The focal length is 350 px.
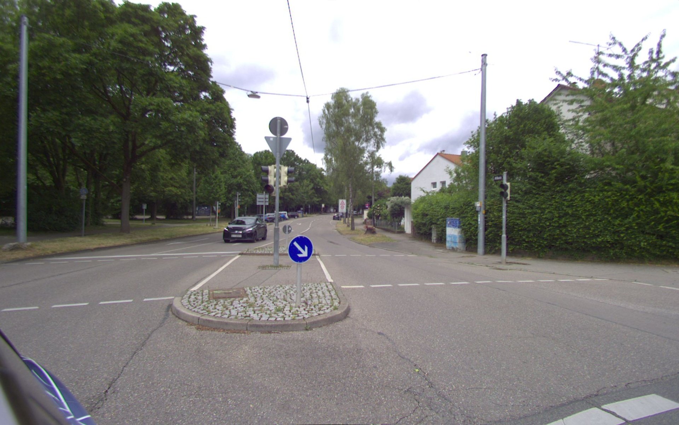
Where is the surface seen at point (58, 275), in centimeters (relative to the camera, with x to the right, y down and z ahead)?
(-818, 183, 1046)

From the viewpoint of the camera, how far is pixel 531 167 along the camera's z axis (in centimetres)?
1486

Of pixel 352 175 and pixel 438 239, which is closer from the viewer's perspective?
pixel 438 239

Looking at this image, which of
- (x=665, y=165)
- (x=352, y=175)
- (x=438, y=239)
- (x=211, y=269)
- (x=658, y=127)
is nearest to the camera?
(x=211, y=269)

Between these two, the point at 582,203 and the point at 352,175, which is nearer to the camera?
the point at 582,203

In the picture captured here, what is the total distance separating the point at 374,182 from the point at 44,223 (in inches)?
1018

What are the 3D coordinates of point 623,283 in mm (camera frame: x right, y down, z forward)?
(7930, 1921, 9682)

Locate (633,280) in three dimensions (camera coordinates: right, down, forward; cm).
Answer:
(843, 189, 995)

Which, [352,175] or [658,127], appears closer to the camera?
[658,127]

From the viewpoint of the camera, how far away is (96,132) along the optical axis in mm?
17134

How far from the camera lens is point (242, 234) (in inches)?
800

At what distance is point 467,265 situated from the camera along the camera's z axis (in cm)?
1365

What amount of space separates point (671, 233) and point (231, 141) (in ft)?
72.7

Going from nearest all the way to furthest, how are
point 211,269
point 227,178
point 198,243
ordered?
point 211,269 → point 198,243 → point 227,178

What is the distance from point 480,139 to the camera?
53.9ft

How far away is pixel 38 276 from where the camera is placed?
10153mm

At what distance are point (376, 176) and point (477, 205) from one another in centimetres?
1777

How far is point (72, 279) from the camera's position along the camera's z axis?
31.4ft

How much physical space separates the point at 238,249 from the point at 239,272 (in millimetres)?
8125

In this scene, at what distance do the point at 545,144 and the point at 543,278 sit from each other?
271 inches

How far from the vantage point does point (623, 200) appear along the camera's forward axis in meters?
12.7

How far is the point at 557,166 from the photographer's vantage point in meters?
14.1

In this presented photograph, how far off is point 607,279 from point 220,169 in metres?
20.8
